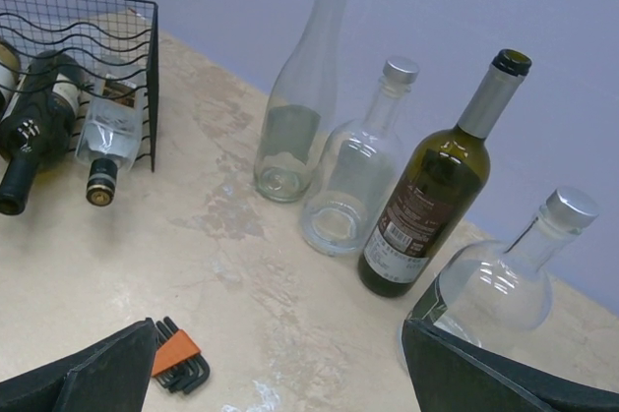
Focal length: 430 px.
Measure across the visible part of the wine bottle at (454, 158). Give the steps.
Physical size ≈ 28.5 cm
Edge pixels: (369, 287), (524, 55)
Apparent size = √((524 - 369)² + (287 - 55)²) = 279 px
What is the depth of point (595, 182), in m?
0.53
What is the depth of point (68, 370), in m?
0.09
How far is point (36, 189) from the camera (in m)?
0.52
